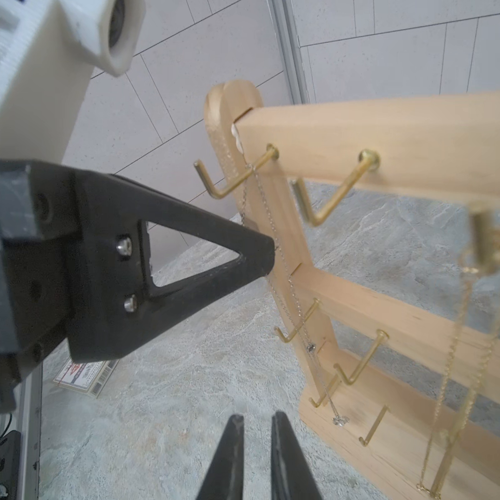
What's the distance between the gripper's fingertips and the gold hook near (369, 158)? 3.4 in.
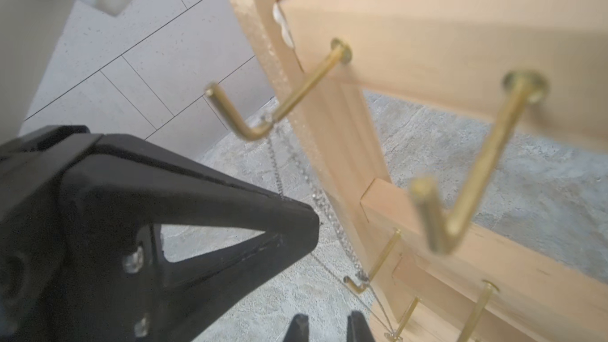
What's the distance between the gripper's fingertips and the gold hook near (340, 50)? 3.0 in.
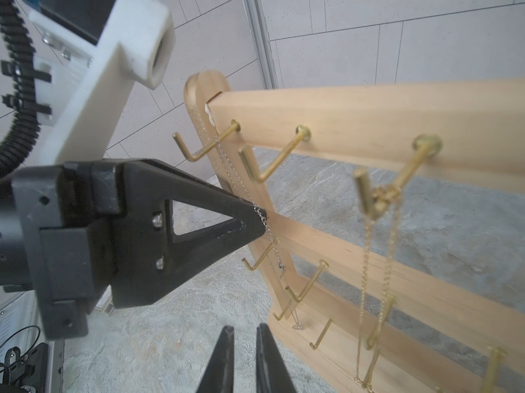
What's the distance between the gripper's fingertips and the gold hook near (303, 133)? 3.2 in.
